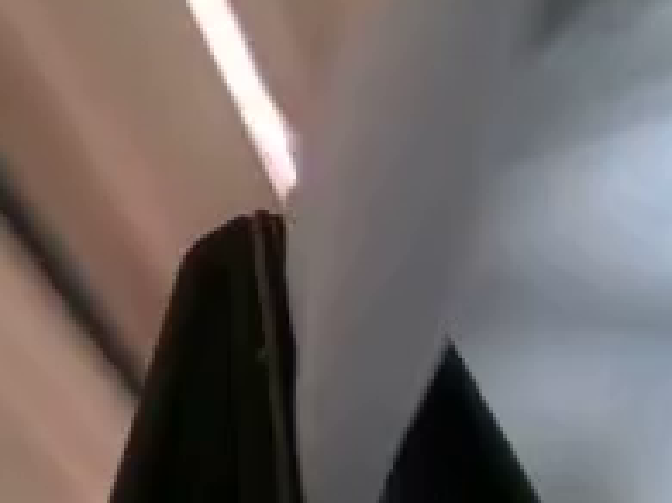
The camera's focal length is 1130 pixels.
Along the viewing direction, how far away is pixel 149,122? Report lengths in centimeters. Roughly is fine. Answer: 85 cm
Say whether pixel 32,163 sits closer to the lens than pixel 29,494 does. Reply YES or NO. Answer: YES
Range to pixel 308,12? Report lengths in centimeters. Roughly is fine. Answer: 82 cm
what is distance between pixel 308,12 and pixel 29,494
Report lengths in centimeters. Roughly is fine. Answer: 57 cm
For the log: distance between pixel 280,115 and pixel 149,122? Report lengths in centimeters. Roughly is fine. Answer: 10 cm
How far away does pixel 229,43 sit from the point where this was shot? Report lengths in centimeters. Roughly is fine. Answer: 80 cm
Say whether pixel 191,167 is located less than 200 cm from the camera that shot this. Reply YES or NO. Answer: YES
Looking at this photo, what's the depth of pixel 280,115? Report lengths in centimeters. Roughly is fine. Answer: 87 cm
